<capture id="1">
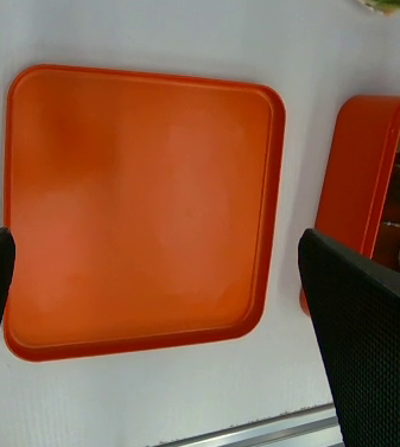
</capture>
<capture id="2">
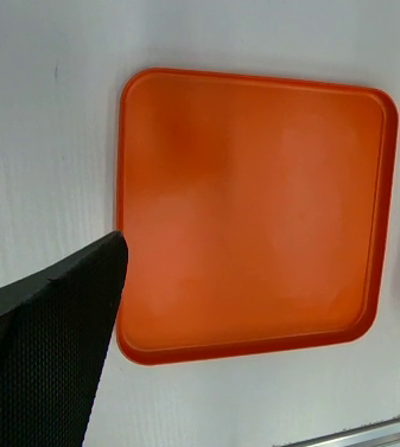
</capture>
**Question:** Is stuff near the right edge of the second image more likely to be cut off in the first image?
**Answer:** no

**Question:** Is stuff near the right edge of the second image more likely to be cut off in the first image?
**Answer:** no

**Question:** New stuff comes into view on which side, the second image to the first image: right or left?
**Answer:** right

